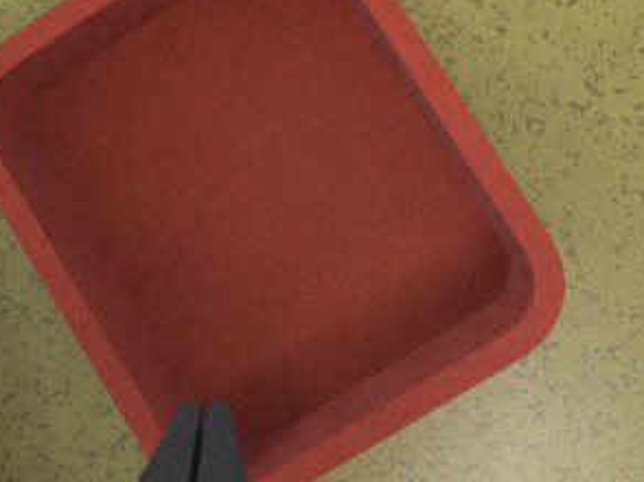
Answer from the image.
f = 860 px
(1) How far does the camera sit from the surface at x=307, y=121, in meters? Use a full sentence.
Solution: Relative to the camera, the surface at x=307, y=121 sits at a depth of 0.172 m.
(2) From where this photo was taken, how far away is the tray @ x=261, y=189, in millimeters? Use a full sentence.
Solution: The z-distance from the camera to the tray @ x=261, y=189 is 174 mm.
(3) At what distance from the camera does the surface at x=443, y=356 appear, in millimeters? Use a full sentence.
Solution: The camera sees the surface at x=443, y=356 at a depth of 159 mm.
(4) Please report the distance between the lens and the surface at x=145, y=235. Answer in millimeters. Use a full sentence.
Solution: From where the picture was taken, the surface at x=145, y=235 is about 176 mm away.
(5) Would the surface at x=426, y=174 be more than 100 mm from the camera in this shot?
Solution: Yes
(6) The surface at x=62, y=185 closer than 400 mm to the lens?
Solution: Yes
